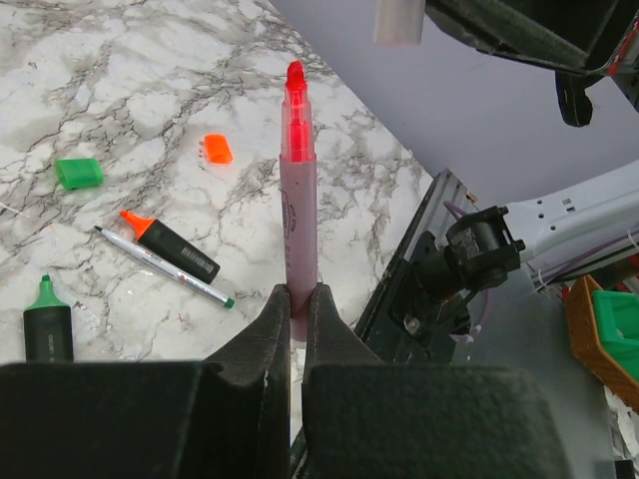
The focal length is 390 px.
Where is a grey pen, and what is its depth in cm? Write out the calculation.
Pixel: (132, 248)
Opposite edges: (94, 227), (232, 305)
Apparent size = sqrt((232 - 94)^2 + (305 - 227)^2) = 159 px
Physical size ≈ 13.5 cm
Depth = focal length * physical size / apparent size = 390 * 13.5 / 159 = 33.1 cm
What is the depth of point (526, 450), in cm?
3.0
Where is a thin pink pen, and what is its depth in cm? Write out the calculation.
Pixel: (298, 167)
Opposite edges: (281, 201), (315, 200)
Apparent size = sqrt((315 - 281)^2 + (201 - 200)^2) = 34 px
Physical size ≈ 1.1 cm
Depth = focal length * physical size / apparent size = 390 * 1.1 / 34 = 12.6 cm
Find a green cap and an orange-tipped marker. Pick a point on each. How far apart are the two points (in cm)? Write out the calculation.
Green cap: pixel (83, 172), depth ≈ 33.4 cm
Orange-tipped marker: pixel (154, 234), depth ≈ 34.4 cm
Offset in the image plane ≈ 7.9 cm
Depth offset = 34.4 - 33.4 = 1.0 cm
Straight-line distance = sqrt(offset in the image plane^2 + depth offset^2) = sqrt(7.9^2 + 1.0^2) = 8.0 cm
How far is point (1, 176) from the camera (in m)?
0.31
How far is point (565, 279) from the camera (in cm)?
77.9
